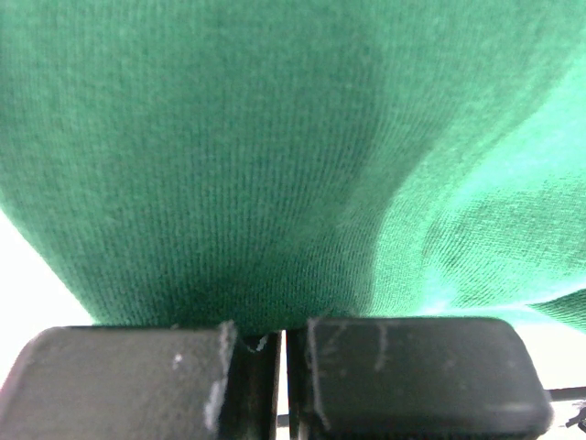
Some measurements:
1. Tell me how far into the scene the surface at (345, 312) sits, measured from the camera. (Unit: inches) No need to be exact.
about 3 inches
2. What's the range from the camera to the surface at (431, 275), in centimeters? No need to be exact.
about 9 centimeters
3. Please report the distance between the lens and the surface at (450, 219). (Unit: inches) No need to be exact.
about 3 inches
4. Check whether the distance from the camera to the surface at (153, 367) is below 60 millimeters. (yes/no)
yes
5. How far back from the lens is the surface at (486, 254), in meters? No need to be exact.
about 0.09 meters
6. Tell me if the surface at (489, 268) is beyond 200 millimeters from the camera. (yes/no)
no
